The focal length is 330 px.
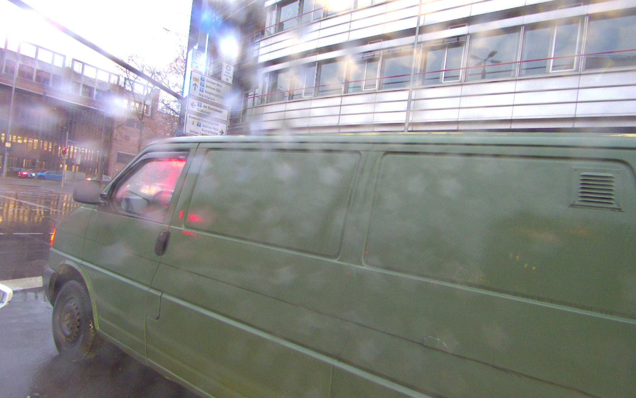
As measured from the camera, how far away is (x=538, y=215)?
1.23 meters

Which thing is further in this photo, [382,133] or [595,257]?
[382,133]

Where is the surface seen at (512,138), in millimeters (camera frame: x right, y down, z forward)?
(786, -273, 1329)

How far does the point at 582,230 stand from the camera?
1.04 meters

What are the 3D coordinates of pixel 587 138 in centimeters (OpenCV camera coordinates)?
(94, -24, 115)

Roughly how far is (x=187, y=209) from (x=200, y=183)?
174 mm

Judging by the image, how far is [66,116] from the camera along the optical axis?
5304 centimetres

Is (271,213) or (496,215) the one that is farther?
(271,213)

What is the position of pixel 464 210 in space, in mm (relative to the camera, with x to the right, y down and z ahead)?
(596, 9, 1339)

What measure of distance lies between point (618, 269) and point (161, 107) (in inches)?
658

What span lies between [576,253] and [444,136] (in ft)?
2.14

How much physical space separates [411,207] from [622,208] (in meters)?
0.64

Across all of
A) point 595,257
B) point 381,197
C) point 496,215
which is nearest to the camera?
point 595,257

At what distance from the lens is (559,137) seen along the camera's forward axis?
1264 millimetres

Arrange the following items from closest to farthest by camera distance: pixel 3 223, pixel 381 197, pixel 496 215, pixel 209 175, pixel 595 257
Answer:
pixel 595 257
pixel 496 215
pixel 381 197
pixel 209 175
pixel 3 223

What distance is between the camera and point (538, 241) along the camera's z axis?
1.18 meters

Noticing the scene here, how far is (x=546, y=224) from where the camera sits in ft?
3.62

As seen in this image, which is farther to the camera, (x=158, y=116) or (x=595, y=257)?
(x=158, y=116)

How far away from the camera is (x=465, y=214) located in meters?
1.32

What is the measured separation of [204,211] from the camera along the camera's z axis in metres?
2.00

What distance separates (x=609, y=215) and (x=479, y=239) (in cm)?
39

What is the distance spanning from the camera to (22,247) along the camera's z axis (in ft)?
108

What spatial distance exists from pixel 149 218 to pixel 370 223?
194 centimetres
